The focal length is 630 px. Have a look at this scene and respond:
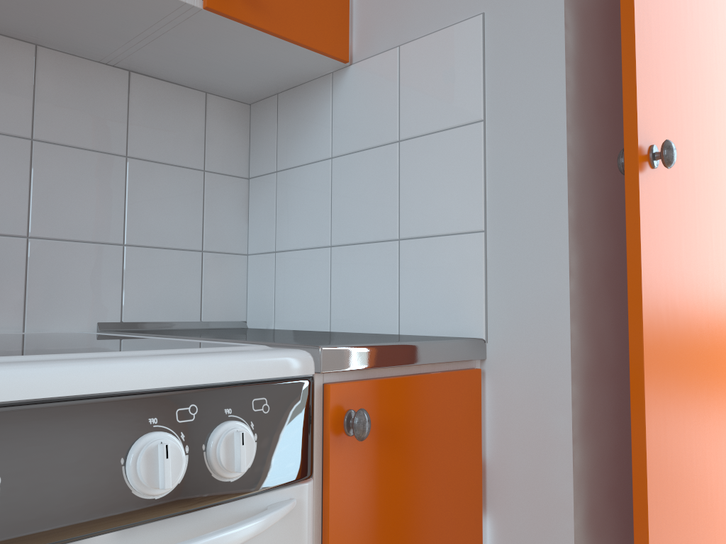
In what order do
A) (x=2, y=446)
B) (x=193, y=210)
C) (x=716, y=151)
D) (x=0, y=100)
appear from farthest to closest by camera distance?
1. (x=193, y=210)
2. (x=0, y=100)
3. (x=716, y=151)
4. (x=2, y=446)

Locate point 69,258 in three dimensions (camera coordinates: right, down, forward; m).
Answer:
(-0.54, -0.01, 1.23)

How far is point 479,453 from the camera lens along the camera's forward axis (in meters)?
1.00

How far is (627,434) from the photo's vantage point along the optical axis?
3.45ft

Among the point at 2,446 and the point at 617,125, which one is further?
the point at 617,125

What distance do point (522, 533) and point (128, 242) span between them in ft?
3.04

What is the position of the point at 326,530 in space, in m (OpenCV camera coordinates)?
(-0.02, 0.33, 0.77)

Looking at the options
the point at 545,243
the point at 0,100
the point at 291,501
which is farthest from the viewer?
the point at 0,100

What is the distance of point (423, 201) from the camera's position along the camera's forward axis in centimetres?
113

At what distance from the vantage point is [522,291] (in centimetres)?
99

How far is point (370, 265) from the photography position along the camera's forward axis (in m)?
1.22

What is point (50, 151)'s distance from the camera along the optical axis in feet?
3.97

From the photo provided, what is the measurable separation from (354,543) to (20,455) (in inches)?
17.4

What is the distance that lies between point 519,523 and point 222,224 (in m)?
0.90

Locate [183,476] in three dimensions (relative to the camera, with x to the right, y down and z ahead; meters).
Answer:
(-0.16, 0.21, 0.62)

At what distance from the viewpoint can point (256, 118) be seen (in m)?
1.52

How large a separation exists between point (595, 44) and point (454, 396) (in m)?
0.62

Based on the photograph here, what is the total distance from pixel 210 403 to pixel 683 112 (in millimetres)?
811

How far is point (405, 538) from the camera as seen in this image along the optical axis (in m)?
0.87

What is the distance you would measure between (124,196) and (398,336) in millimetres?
661

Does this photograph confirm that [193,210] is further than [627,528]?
Yes

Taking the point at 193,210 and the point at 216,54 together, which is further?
the point at 193,210

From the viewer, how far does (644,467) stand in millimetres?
827
